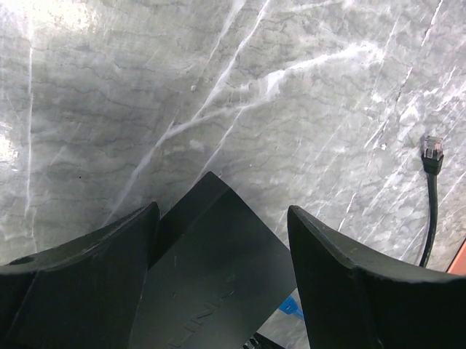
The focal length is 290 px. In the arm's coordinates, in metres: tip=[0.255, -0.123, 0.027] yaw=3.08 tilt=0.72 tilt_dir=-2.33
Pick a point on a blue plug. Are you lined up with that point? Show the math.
Blue plug: at (288, 307)
Spot straight below the gripper: (220, 210)
Offset right in the image ≈ 0.061 m
Offset up in the image ≈ -0.100 m
Image right, in the arm's axes = (cos(yaw), sin(yaw)) = (cos(3.08), sin(3.08)) = (-0.998, 0.062)
Image up, in the arm's axes = (-sin(yaw), cos(yaw)) = (-0.062, -0.998)
Move = offset right × image right + offset up × image up = 0.061 × (-0.998, 0.062) + (-0.100) × (-0.062, -0.998) = (-0.055, 0.104) m
New position = tip + move = (0.255, -0.123) + (-0.055, 0.104) = (0.200, -0.019) m
Distance to move = √((-0.055)² + 0.104²) = 0.118 m
Lined up (within 0.02 m)? 0.118 ≥ 0.02, so no
